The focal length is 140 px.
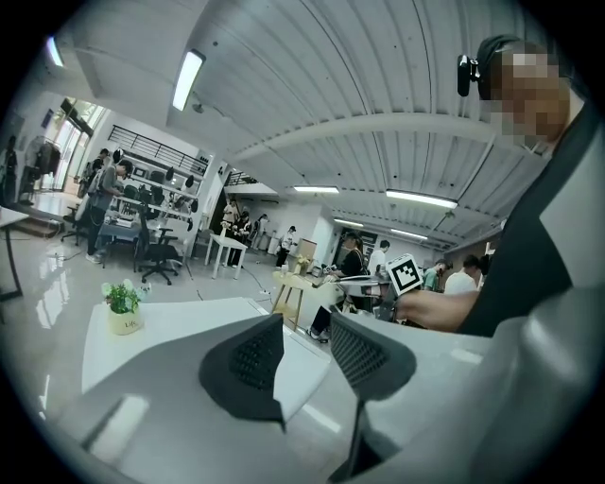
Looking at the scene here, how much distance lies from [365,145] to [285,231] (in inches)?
137.69

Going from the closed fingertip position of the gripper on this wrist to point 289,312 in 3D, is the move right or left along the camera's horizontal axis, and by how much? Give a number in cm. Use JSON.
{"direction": "left", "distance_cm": 21.5}

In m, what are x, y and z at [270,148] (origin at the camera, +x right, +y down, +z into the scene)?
(-0.632, -1.761, 2.327)

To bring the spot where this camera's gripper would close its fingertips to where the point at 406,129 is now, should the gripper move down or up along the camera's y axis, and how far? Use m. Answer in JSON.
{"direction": "up", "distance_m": 1.300}

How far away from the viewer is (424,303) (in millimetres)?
234

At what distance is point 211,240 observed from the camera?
9.399ft

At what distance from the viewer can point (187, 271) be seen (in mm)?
2242

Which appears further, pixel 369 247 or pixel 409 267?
pixel 369 247

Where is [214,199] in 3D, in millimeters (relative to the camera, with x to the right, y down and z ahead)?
(-3434, -1666, 4761)

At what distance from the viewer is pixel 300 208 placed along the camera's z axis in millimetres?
4654

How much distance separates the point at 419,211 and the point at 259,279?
4.34 meters

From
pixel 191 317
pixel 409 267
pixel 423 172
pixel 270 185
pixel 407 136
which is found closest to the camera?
pixel 409 267

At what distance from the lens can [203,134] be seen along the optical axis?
2.39m

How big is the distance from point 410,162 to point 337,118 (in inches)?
50.07

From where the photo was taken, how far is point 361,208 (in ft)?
14.40

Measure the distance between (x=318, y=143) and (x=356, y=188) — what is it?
5.312 ft

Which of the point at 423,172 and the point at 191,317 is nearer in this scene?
the point at 191,317

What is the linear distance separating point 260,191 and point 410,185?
14.240 feet

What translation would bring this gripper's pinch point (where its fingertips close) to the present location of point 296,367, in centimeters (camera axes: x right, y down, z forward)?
(-4.0, 40.7, 32.6)

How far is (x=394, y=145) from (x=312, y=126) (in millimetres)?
1189

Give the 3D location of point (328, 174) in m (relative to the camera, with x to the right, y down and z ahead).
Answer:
(0.537, -1.596, 3.069)

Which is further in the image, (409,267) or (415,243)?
(415,243)

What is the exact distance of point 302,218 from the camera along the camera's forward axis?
180.31 inches

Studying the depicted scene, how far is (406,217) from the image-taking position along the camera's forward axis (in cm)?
373.4

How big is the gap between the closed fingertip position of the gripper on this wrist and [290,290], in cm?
199.5

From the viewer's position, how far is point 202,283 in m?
2.12

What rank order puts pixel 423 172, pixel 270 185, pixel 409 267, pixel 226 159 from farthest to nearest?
pixel 270 185, pixel 226 159, pixel 423 172, pixel 409 267
